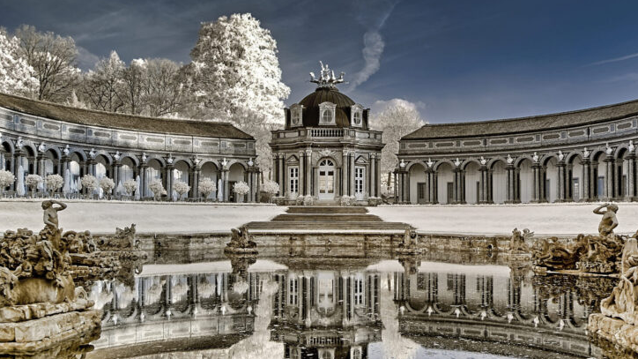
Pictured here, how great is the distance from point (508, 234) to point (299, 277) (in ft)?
45.5

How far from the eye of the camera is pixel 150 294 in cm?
1373

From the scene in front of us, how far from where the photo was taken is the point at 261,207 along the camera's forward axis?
3825 cm

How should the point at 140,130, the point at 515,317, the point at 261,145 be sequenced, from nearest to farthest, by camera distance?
the point at 515,317
the point at 140,130
the point at 261,145

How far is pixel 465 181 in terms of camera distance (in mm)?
50572

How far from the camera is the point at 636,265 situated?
978 cm

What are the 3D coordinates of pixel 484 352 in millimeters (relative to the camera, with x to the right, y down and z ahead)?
(2384, 2491, 8695)

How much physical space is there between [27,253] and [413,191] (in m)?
44.0

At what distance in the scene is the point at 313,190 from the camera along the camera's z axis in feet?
152

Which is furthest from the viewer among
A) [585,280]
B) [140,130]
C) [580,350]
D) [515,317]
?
[140,130]

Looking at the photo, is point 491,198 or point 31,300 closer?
point 31,300

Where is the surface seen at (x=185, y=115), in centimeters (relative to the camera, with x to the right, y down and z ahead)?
(-1336, -644, 6053)

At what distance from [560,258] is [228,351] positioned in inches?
538

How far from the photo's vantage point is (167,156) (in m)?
48.4

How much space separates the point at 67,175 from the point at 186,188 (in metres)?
8.34

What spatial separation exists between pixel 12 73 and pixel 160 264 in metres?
36.6

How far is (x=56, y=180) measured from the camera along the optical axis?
37927 millimetres

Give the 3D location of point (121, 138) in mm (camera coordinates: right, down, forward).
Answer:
(-14999, -3143, 45916)

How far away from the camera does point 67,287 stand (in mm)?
10020

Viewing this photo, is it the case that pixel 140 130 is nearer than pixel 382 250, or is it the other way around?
pixel 382 250

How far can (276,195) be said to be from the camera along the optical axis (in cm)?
4928

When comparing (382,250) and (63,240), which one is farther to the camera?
(382,250)

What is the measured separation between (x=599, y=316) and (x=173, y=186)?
40.8 m
